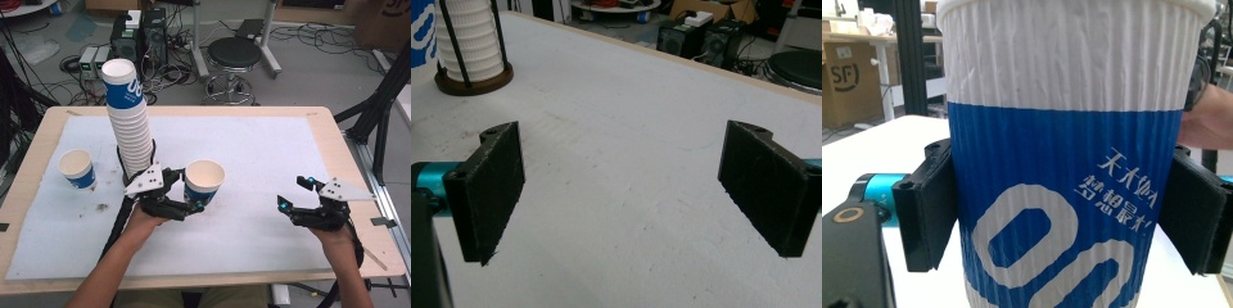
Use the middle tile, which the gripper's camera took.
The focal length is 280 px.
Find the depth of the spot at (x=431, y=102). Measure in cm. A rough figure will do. 34 centimeters.
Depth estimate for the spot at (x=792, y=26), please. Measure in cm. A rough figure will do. 151 centimeters.
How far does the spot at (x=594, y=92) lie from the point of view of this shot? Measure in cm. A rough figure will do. 38 centimeters.
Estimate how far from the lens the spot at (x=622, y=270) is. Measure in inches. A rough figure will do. 8 inches.
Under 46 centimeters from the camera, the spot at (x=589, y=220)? Yes.
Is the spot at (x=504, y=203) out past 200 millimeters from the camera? No.
